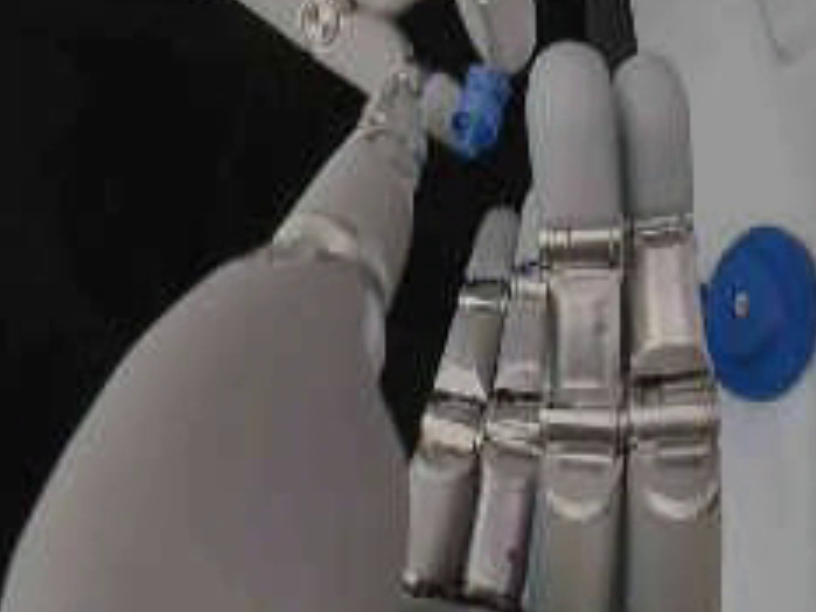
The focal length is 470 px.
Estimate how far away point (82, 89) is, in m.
0.63
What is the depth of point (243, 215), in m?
0.64
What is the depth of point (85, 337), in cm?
60.3
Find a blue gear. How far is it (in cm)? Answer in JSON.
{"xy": [761, 309], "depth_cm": 15.2}
